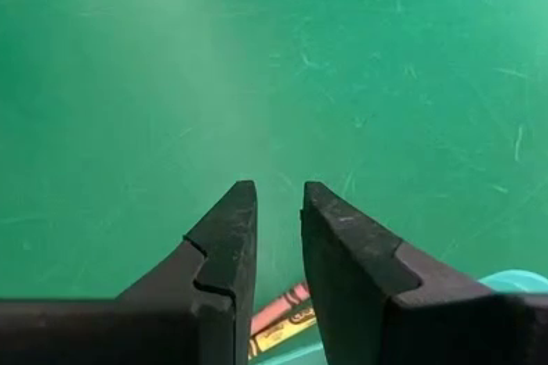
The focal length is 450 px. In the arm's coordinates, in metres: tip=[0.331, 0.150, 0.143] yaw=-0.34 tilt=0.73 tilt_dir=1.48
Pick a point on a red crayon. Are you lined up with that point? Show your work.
Red crayon: at (294, 297)
Where the gripper would land if lowered straight down: (321, 252)
Gap right in the image: about -0.014 m
Gap up in the image: about -0.023 m
Image right, in the arm's axes = (cos(yaw), sin(yaw)) = (cos(-0.34), sin(-0.34)) = (0.943, -0.333)
Image up, in the arm's axes = (-sin(yaw), cos(yaw)) = (0.333, 0.943)
Move = gap right * image right + gap up * image up = -0.014 * (0.943, -0.333) + (-0.023) * (0.333, 0.943) = (-0.021, -0.017) m
Target = tip + move = (0.331, 0.150) + (-0.021, -0.017) = (0.310, 0.133) m
Distance to move = sqrt((-0.021)^2 + (-0.017)^2) = 0.027 m
Lined up (within 0.02 m)? 0.027 >= 0.02, so no
